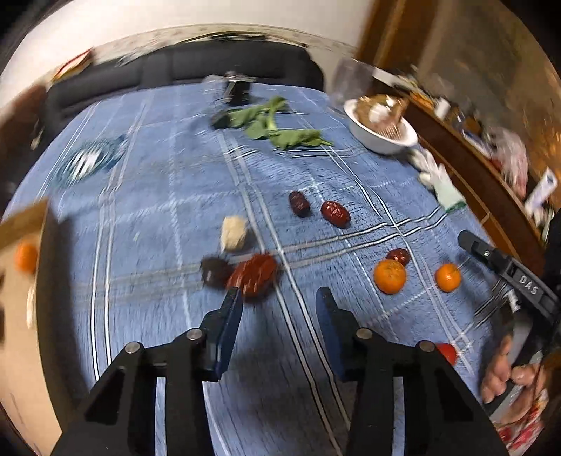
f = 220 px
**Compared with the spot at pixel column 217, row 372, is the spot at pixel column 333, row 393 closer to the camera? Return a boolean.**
false

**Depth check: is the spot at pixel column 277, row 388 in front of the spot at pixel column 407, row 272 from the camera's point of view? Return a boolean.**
true

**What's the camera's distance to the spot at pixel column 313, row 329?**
14.9cm

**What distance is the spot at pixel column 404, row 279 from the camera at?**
16.5cm

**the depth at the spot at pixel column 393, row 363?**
6.0cm

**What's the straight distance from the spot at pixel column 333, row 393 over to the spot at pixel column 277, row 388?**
4.1cm

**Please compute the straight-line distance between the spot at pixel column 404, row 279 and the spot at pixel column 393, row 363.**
12.7cm

